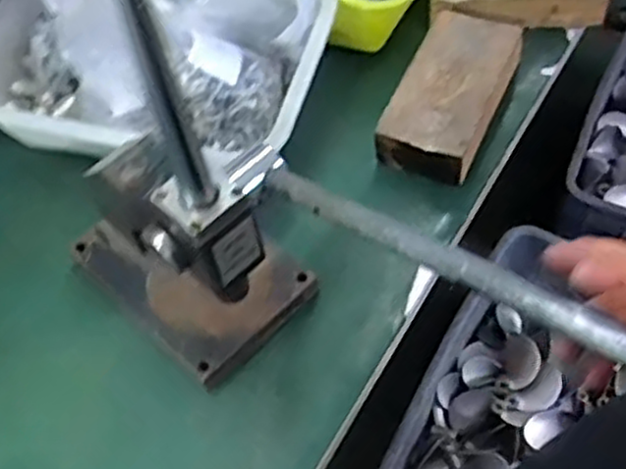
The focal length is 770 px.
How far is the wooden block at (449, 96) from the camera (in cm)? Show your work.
Edge pixels: (482, 18), (409, 171)
Actual size ≈ 16.4 cm
Size in the image = sqrt((482 - 409)^2 + (171 - 18)^2) = 170 px
Distance = focal length * actual size / size in the image = 770 * 16.4 / 170 = 74.3 cm
